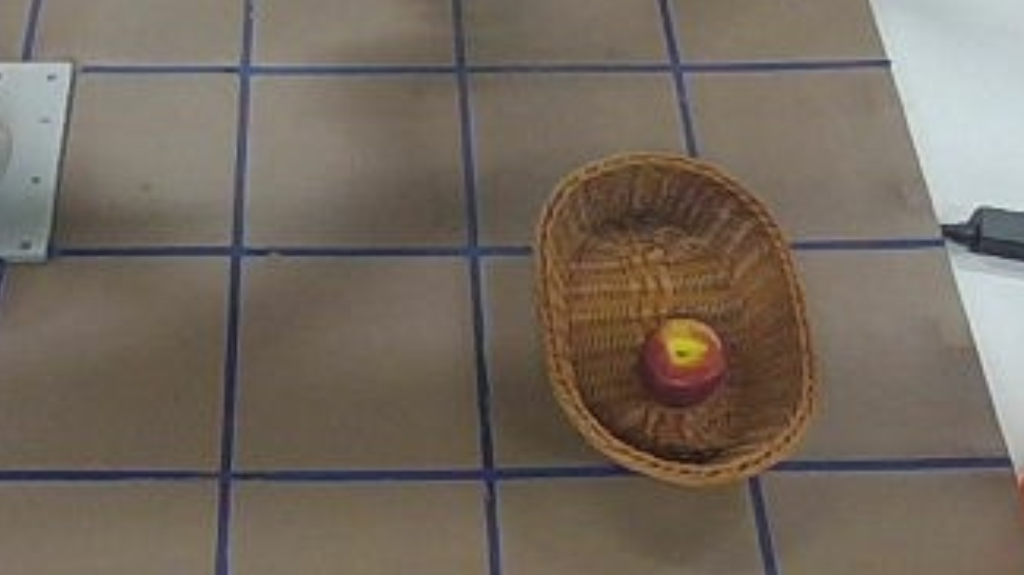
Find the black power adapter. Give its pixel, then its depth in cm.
(997, 232), 125.9 cm
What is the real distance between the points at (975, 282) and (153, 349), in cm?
86.7
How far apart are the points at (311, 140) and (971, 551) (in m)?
0.741
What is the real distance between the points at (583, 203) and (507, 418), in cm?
23.3
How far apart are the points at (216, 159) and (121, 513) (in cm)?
39.4
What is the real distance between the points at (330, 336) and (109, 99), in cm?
38.3
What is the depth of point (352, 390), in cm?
110.5
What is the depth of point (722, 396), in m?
1.077
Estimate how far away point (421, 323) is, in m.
1.143
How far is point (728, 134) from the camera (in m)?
1.251
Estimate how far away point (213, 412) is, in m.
1.091
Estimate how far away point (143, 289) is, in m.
1.160
